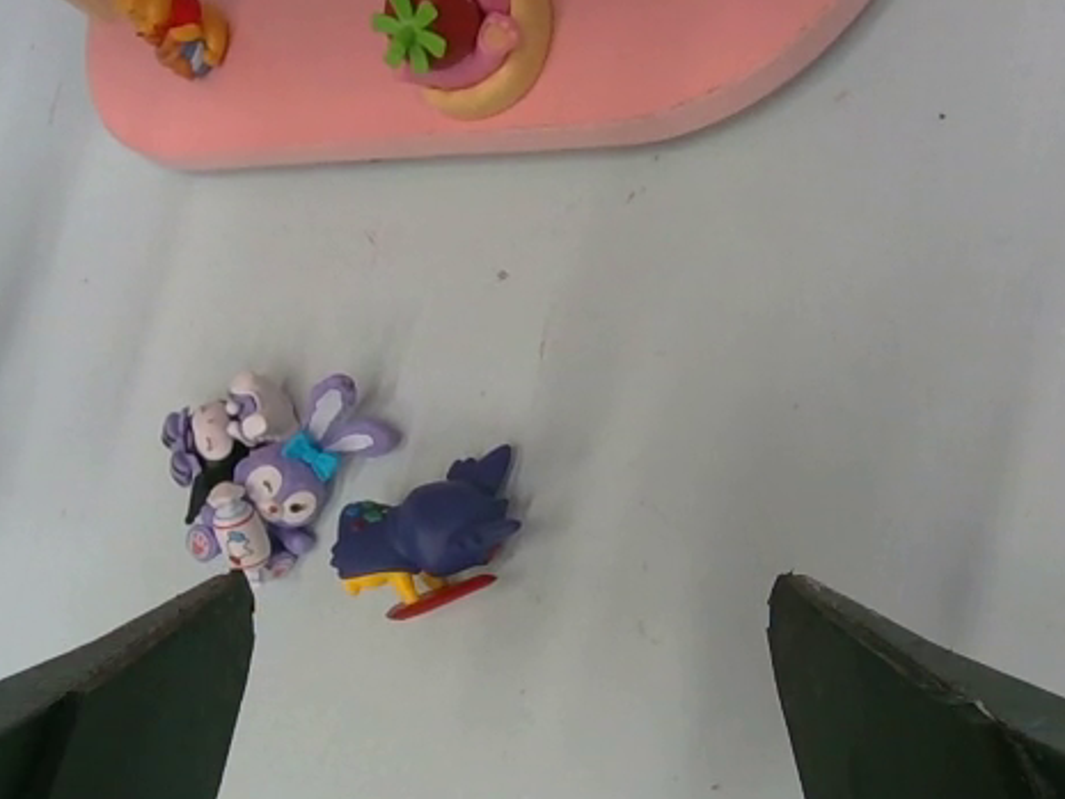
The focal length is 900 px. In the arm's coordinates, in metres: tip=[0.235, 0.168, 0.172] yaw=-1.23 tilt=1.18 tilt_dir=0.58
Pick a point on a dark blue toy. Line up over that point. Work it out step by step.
Dark blue toy: at (447, 527)
Where the gripper would land: (753, 637)
Offset right in the image: about -0.092 m
Offset up in the image: about 0.037 m
Image right, in the arm's axes = (cos(yaw), sin(yaw)) = (cos(-1.23), sin(-1.23)) = (0.334, -0.942)
Image up, in the arm's axes = (-sin(yaw), cos(yaw)) = (0.942, 0.334)
Move = offset right * image right + offset up * image up = -0.092 * (0.334, -0.942) + 0.037 * (0.942, 0.334) = (0.004, 0.099) m
Goal = tip + move = (0.235, 0.168) + (0.004, 0.099) = (0.239, 0.267) m
Length of the move = sqrt(0.004^2 + 0.099^2) = 0.099 m
Already lined up (within 0.02 m)? 0.099 >= 0.02, so no
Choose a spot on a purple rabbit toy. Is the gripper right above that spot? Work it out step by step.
Purple rabbit toy: at (285, 475)
Where the gripper would land: (753, 637)
Offset right in the image: about -0.169 m
Offset up in the image: about 0.065 m
Image right, in the arm's axes = (cos(yaw), sin(yaw)) = (cos(-1.23), sin(-1.23)) = (0.334, -0.942)
Image up, in the arm's axes = (-sin(yaw), cos(yaw)) = (0.942, 0.334)
Move = offset right * image right + offset up * image up = -0.169 * (0.334, -0.942) + 0.065 * (0.942, 0.334) = (0.005, 0.181) m
Goal = tip + move = (0.235, 0.168) + (0.005, 0.181) = (0.240, 0.349) m
Length of the move = sqrt(0.005^2 + 0.181^2) = 0.181 m
Lined up (within 0.02 m)? 0.181 >= 0.02, so no
